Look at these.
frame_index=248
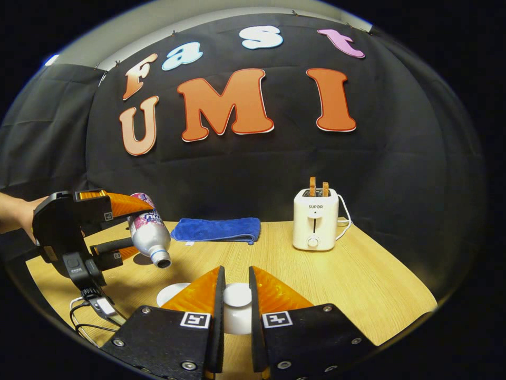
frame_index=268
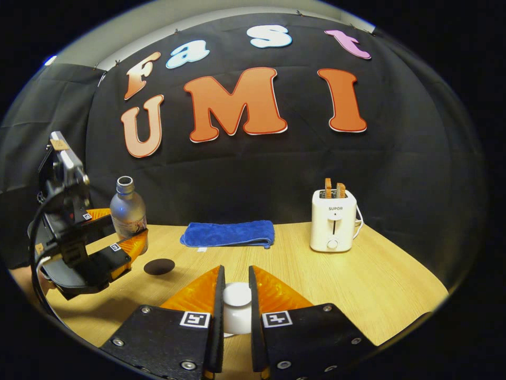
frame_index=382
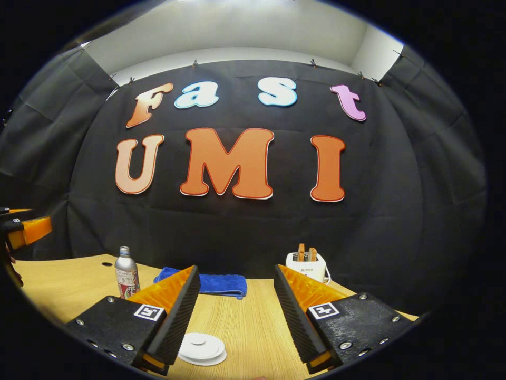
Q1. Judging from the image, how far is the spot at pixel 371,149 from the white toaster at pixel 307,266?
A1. about 677 mm

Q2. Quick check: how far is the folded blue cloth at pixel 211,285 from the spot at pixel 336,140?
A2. about 828 mm

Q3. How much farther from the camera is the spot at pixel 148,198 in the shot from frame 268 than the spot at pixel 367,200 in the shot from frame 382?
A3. 98 mm

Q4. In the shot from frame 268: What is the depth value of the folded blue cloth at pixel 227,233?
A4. about 575 mm

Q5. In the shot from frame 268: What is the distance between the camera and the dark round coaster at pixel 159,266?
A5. about 392 mm

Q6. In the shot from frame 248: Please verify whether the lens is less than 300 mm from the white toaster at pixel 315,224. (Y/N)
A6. N

